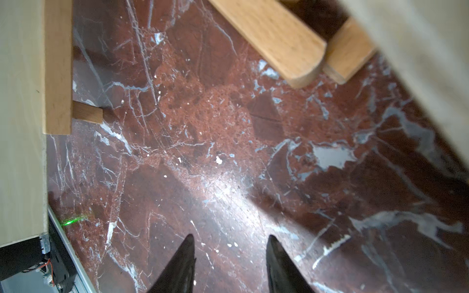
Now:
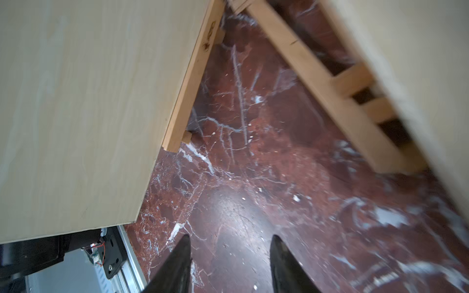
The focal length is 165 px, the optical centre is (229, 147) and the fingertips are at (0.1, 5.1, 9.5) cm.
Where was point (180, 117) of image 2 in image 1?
[51, 83]
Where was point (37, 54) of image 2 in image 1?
out of view
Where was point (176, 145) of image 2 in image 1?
[62, 124]
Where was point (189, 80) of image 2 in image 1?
[46, 24]
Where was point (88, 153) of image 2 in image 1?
out of view
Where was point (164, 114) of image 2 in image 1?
[31, 84]
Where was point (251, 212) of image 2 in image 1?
[175, 191]
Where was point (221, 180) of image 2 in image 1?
[140, 159]
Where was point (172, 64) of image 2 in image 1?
out of view
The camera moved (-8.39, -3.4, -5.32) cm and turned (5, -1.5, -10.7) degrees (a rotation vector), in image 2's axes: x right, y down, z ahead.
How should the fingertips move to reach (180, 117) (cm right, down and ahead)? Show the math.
In image 1: (51, 83)
Lens distortion: small
With the camera's turn undone = (51, 83) rotated by (-5, 1.5, 10.7) degrees = (79, 71)
Disparity in x = 79 - 180 = -101 px
Pixels from centre = 79 - 229 = -150 px
Depth = (focal length · move right - pixels from centre · move ahead) / disparity = (165 · (-8.39) - (-150) · (-5.32)) / (-101) = (-1384.35 - 798) / (-101) = -2182.35 / (-101) = 21.6 cm
Right of the camera ≈ -6.3 cm
Down from the camera ≈ -3.6 cm
Offset = (right, down, depth) - fingertips = (-6.3, -3.6, 21.6) - (0.1, 5.1, 9.5) = (-6.4, -8.7, 12.1) cm
Between the fingers? no
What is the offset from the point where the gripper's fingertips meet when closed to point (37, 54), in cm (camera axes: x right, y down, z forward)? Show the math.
In image 1: out of view, so can't triangulate
Depth by eye ≈ 13.0 cm
Right of the camera ≈ -15.2 cm
Down from the camera ≈ -6.9 cm
Offset = (right, down, depth) - fingertips = (-15.2, -6.9, 13.0) - (0.1, 5.1, 9.5) = (-15.3, -12.0, 3.5) cm
Between the fingers? no
